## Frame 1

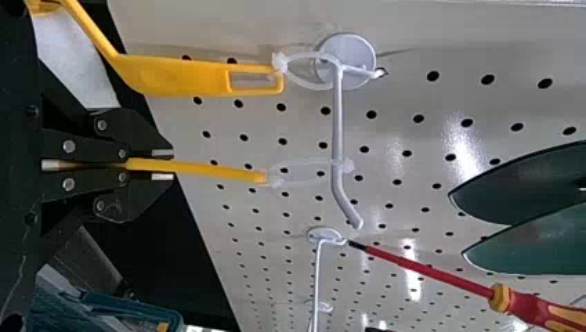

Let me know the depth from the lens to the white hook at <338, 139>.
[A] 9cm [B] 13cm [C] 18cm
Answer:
B
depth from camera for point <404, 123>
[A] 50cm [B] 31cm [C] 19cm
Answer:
C
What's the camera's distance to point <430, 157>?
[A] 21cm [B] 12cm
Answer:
A
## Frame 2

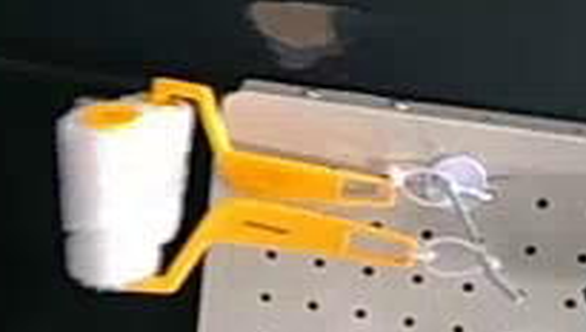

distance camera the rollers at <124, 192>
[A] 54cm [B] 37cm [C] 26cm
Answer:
C
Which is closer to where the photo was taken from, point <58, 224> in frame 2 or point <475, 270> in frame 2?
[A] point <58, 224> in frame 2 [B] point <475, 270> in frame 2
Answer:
B
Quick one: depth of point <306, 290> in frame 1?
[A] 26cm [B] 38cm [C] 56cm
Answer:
B
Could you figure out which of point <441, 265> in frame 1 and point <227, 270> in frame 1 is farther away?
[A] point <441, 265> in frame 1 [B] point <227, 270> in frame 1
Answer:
B
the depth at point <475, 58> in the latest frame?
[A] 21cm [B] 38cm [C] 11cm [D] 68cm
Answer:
B
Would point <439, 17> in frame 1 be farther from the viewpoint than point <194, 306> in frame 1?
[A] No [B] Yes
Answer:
A
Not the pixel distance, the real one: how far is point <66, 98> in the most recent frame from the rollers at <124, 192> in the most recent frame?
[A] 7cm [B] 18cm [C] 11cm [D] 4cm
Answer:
B
